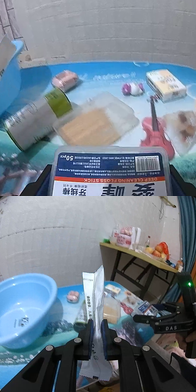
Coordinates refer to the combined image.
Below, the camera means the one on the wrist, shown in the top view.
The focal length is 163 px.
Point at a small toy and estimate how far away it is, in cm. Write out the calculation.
Location: (133, 89)
Endpoints: (121, 89), (143, 89)
Apparent size = 143 - 121 = 22 px
Physical size: about 3.7 cm
Distance from the camera = focal length * physical size / apparent size = 163 * 3.7 / 22 = 27.4 cm
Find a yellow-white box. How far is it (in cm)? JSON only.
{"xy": [165, 85], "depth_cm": 24.9}
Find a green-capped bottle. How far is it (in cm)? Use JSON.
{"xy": [35, 121], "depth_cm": 19.3}
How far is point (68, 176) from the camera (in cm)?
9.6
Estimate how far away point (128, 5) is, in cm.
56.8
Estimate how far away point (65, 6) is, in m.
0.602
